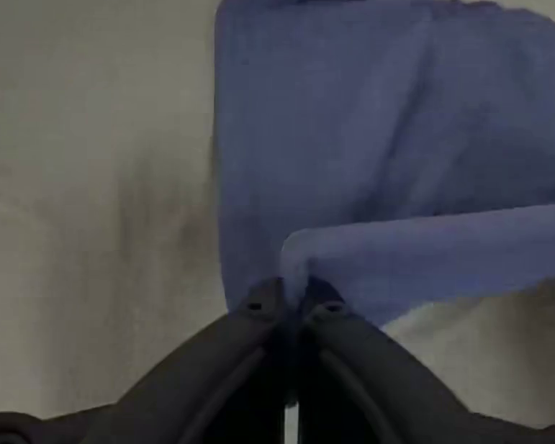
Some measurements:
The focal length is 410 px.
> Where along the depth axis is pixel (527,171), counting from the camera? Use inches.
Approximately 11.8 inches
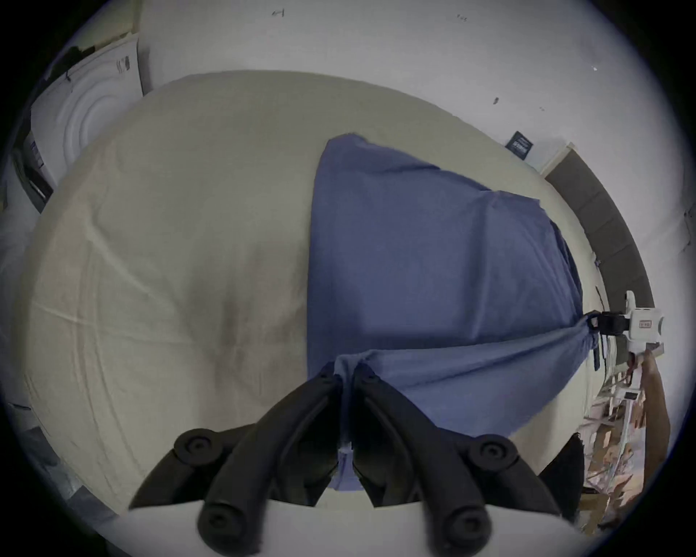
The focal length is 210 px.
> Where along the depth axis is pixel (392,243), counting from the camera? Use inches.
Approximately 7.4 inches
